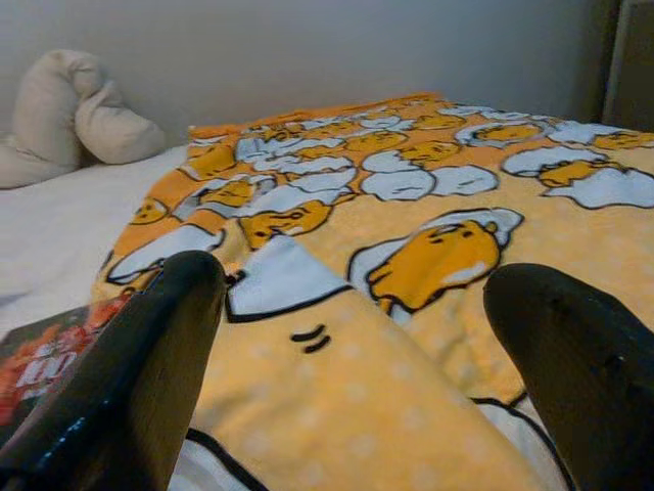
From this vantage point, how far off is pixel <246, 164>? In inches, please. 33.8
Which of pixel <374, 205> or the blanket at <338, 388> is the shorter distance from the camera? blanket at <338, 388>
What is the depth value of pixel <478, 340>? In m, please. 0.295
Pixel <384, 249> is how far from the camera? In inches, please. 17.0
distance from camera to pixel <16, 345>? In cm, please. 35.7
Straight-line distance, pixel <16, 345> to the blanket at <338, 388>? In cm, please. 30.7
